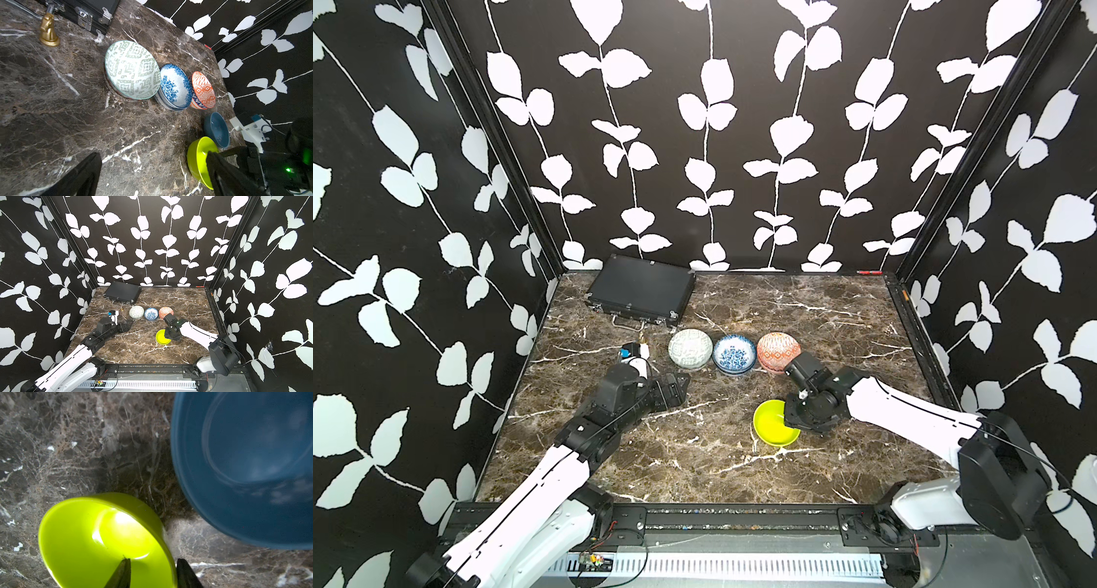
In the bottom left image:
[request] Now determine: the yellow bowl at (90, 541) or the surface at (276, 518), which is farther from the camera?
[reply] That would be the yellow bowl at (90, 541).
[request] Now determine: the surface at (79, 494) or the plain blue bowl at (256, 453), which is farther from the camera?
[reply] That would be the surface at (79, 494).
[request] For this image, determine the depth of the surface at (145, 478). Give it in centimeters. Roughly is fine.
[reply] It's about 12 centimeters away.
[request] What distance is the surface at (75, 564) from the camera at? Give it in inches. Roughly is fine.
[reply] Maybe 5 inches.
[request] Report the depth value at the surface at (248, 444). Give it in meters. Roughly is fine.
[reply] Maybe 0.09 meters.
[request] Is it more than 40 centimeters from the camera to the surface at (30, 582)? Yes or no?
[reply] No
